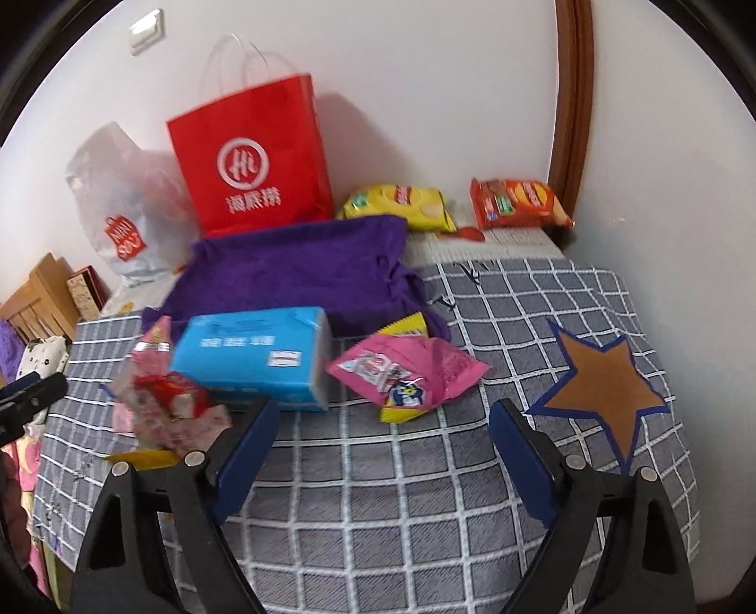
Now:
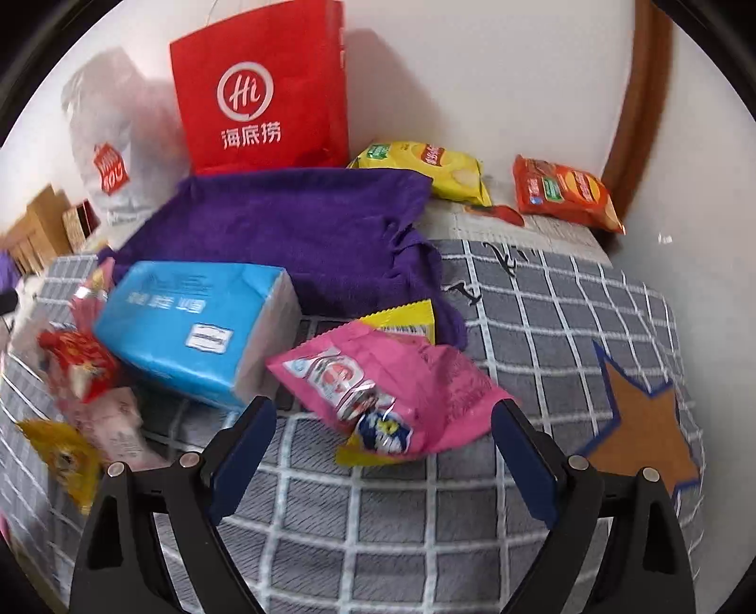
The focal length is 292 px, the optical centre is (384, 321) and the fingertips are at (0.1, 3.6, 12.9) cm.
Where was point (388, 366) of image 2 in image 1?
[404, 353]
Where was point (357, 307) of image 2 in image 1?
[373, 325]
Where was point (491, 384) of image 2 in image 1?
[471, 359]
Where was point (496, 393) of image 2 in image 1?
[475, 363]
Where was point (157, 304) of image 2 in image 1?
[232, 344]
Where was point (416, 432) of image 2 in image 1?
[427, 391]
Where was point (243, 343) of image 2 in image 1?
[309, 358]
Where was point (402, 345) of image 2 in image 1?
[409, 341]
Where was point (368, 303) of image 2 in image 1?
[380, 321]
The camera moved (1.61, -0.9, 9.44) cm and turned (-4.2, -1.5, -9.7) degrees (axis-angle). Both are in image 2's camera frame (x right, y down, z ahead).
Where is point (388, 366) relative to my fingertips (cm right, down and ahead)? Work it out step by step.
Match in image 1: (404, 353)
Lens distortion: small
Corrected for the turn = (404, 353) rotated by (4.2, 1.5, 9.7) degrees = (408, 335)
Parallax in y = 335 - 366 = -31 px
Pixels from centre = 335 - 321 = 14 px
Depth = (focal length × move down - pixels from centre × move ahead) / parallax = (292 × (-0.9) - 14 × 9.44) / (-31) = (-262.8 - 132.16) / (-31) = -394.96 / (-31) = 12.7 cm
Right of the camera = (x - centre x) × depth / focal length = (388 - 384) × 12.7 / 292 = 0.2 cm
Down from the camera = (y - centre y) × depth / focal length = (366 - 321) × 12.7 / 292 = 2.0 cm
Offset = (right, down, depth) - fingertips = (0.2, 2.0, 12.7) - (0.1, 3.6, 12.9) = (0.1, -1.6, -0.2) cm
Between the fingers? maybe
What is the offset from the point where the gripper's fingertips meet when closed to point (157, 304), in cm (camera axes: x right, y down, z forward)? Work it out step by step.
Match in image 1: (232, 344)
Lens distortion: too large to triangulate
Estimated depth ≈ 14.7 cm
Right of the camera ≈ -14.7 cm
Down from the camera ≈ -1.1 cm
Offset = (right, down, depth) - fingertips = (-14.7, -1.1, 14.7) - (0.1, 3.6, 12.9) = (-14.8, -4.7, 1.8) cm
Between the fingers? no
